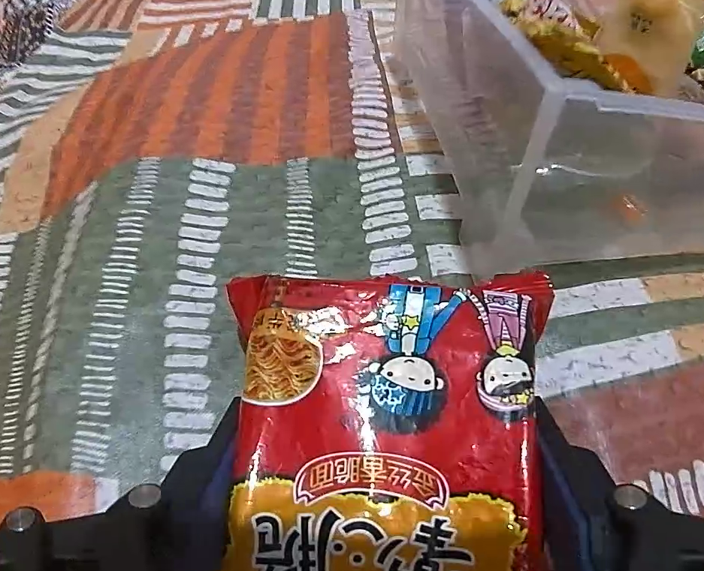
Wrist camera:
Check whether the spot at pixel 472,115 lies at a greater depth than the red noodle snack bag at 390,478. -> Yes
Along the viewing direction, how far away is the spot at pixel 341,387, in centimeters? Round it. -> 9 centimetres
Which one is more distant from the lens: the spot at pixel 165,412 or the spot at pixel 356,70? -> The spot at pixel 356,70
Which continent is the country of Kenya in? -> Kenya is in Africa.
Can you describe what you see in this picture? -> A red snack packet with cartoon characters is held upside down in a gripper above a patterned cloth, with a clear plastic box of items at the upper right.
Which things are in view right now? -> A red snack packet, a clear plastic box with items in it, a patterned cloth and dark gripper fingers
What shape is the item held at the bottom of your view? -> Roughly rectangular
